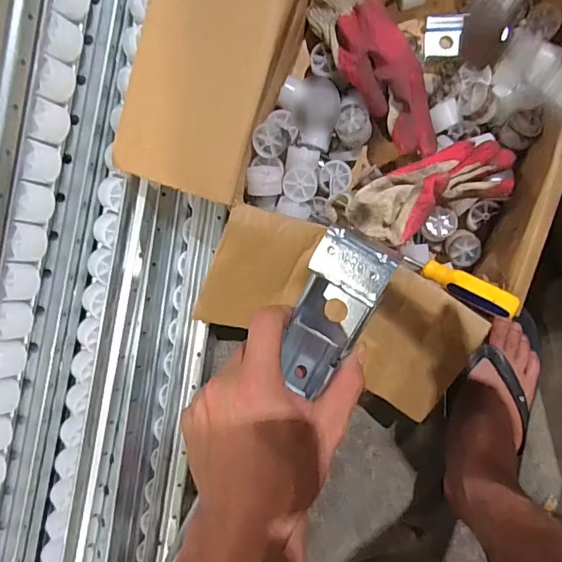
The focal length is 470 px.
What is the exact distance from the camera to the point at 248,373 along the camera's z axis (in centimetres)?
26.5

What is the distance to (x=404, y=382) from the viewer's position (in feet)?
1.490

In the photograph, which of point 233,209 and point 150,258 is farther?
point 150,258

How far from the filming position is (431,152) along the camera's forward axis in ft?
1.525

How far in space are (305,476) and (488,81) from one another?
451 millimetres

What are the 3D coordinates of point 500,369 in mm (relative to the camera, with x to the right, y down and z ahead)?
(230, 93, 475)

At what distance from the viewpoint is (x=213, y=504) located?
0.263m

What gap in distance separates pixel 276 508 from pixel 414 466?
342 millimetres

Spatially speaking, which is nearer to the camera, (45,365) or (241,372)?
(241,372)

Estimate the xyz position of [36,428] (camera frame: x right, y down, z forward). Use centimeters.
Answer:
(-23.4, 14.3, 47.0)

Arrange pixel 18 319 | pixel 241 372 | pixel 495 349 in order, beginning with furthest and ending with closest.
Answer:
pixel 495 349
pixel 18 319
pixel 241 372

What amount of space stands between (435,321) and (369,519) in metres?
0.276

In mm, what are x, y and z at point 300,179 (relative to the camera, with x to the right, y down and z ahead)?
(20, -101, 468)

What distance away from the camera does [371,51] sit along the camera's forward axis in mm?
443

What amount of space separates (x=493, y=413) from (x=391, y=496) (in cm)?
16.8

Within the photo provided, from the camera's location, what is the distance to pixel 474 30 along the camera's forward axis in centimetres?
48.8

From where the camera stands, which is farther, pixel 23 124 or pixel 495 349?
pixel 495 349

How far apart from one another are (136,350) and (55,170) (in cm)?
18.9

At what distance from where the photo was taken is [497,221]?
490 mm

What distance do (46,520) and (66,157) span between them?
378 millimetres

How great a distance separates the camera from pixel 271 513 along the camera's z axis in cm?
25.1

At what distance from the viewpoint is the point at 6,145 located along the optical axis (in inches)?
15.77

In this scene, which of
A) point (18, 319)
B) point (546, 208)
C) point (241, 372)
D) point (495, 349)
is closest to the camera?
point (241, 372)
